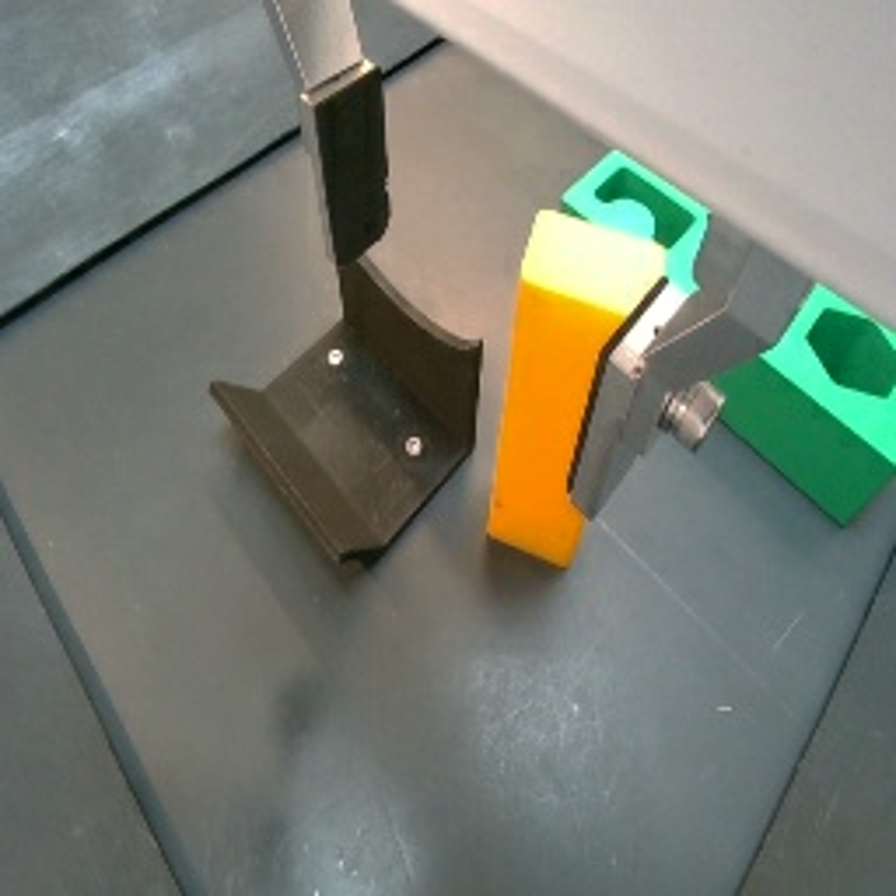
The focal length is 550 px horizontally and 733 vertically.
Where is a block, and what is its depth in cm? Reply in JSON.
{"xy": [579, 281], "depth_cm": 19.3}
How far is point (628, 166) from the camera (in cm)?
38.8
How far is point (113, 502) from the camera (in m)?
0.327
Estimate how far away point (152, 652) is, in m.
0.288
